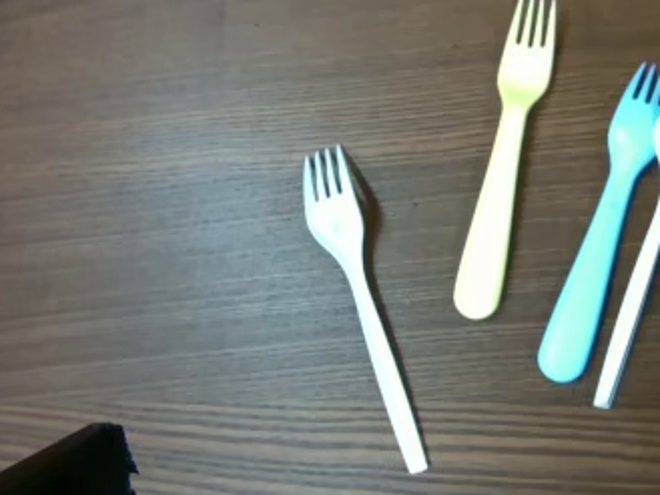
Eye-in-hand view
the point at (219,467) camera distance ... 350 millimeters.
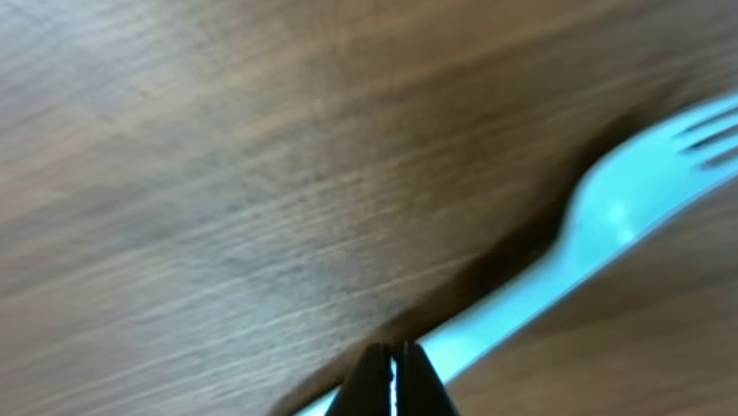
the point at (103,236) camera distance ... 119 millimeters.
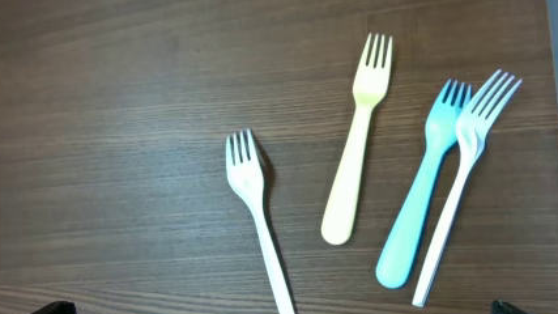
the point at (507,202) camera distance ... 291 millimeters.
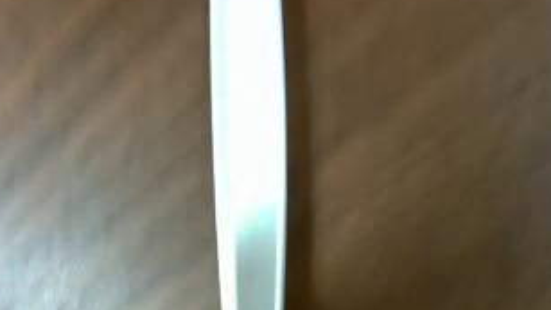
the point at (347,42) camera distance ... 78 millimeters.
